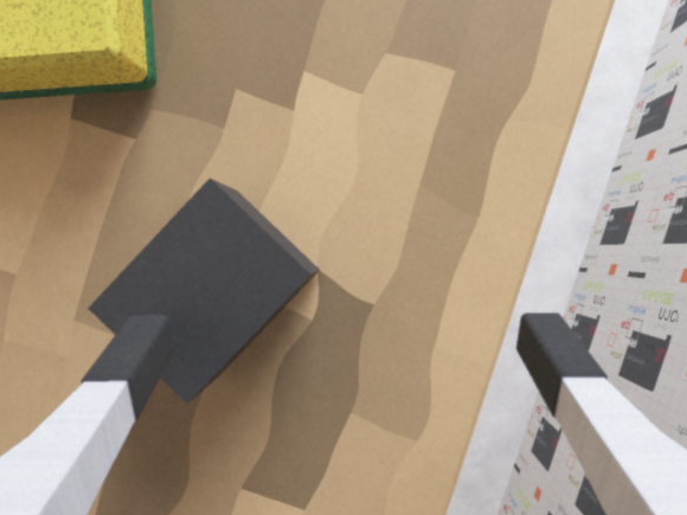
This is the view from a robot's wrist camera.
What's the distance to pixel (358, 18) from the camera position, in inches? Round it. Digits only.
6
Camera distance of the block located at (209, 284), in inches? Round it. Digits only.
5
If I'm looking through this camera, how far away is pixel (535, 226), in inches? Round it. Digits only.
6
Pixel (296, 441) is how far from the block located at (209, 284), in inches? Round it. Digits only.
2
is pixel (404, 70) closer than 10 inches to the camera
Yes
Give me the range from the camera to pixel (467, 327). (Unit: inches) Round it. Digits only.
6
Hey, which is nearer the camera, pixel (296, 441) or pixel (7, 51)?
pixel (7, 51)
